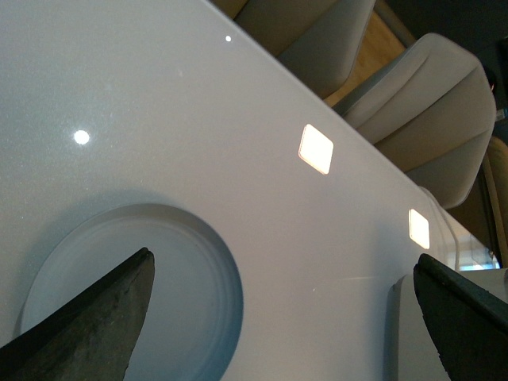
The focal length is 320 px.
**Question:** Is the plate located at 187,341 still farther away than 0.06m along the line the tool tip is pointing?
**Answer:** yes

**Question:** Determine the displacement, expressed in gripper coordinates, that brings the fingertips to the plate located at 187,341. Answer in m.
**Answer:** left: 0.079m, then down: 0.233m, then forward: 0.135m

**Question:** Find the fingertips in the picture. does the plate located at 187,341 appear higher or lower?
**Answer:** lower

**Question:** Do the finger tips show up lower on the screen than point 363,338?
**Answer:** no

